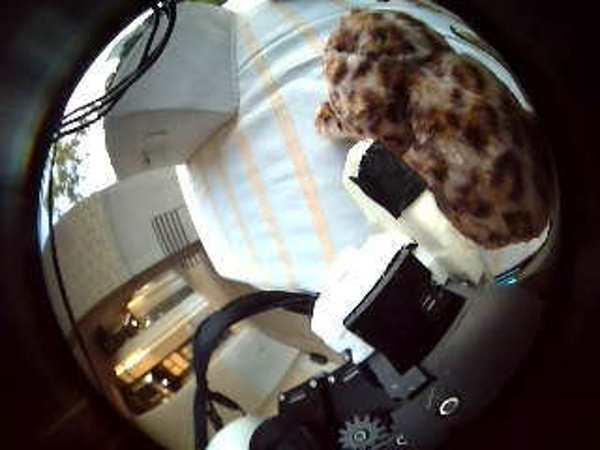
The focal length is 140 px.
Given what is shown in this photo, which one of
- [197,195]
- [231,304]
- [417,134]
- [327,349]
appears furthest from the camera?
[327,349]

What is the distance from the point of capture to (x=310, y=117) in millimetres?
110

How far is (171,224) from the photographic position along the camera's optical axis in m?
0.922

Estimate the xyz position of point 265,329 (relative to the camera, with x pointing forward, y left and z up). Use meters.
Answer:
(2.677, 0.753, -2.421)

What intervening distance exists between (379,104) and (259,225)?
0.182 metres

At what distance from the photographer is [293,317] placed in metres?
1.811

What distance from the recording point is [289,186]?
14.7 cm

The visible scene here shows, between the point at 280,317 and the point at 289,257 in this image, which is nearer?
the point at 289,257

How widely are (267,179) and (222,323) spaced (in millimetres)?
166

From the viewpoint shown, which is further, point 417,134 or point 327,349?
point 327,349

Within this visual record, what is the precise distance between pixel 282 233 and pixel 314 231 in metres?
0.045

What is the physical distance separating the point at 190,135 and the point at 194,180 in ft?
0.438

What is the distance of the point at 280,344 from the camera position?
2.624 metres

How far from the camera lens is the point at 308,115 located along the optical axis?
11.0 centimetres

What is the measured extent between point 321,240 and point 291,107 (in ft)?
0.458

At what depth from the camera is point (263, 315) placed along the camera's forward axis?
2.352 m

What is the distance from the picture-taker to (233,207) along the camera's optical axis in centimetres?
20.9

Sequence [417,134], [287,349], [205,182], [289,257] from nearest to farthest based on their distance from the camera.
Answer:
[417,134], [289,257], [205,182], [287,349]

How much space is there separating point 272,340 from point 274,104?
403.6 centimetres

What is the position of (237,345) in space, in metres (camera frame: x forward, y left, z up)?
(2.779, 1.627, -3.290)

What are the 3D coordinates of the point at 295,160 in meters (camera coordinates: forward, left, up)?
(0.134, 0.003, 0.060)

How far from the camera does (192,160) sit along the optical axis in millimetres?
235

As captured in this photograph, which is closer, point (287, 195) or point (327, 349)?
point (287, 195)
